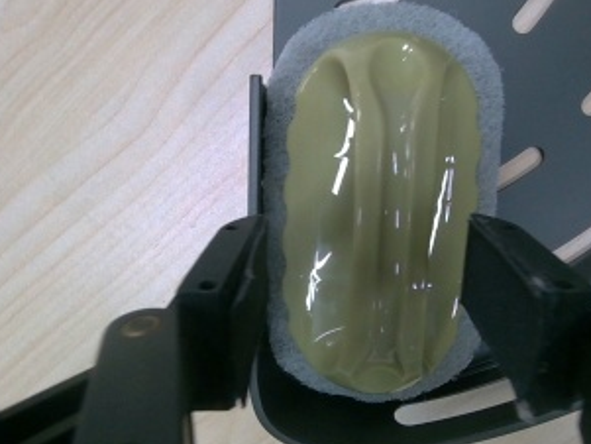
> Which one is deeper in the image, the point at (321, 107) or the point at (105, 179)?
The point at (105, 179) is the more distant one.
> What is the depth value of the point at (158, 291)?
About 182 mm.
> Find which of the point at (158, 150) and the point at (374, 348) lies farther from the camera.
The more distant is the point at (158, 150).
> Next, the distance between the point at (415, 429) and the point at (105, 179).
That's roughly 151 mm.
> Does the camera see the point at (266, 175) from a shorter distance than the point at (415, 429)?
Yes
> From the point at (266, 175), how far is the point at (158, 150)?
Straight line: 66 mm.
